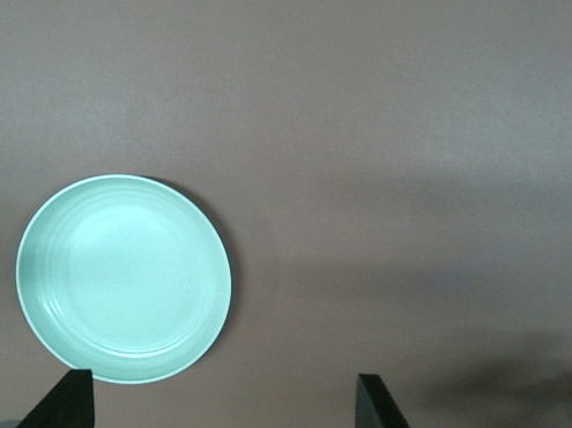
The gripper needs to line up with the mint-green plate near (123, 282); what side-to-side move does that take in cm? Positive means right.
-11.5
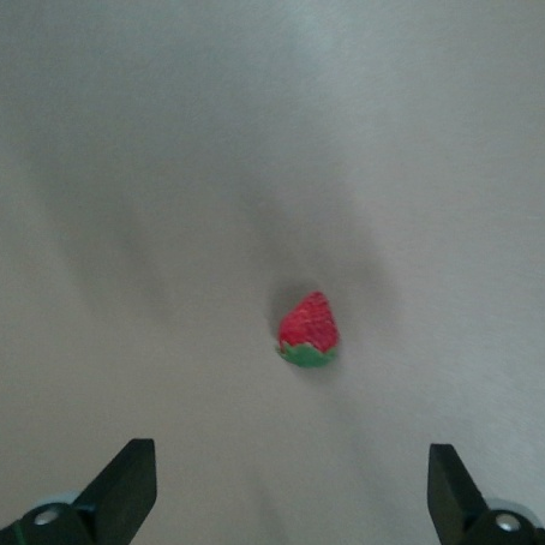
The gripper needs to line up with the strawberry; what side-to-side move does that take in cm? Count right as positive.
+0.4
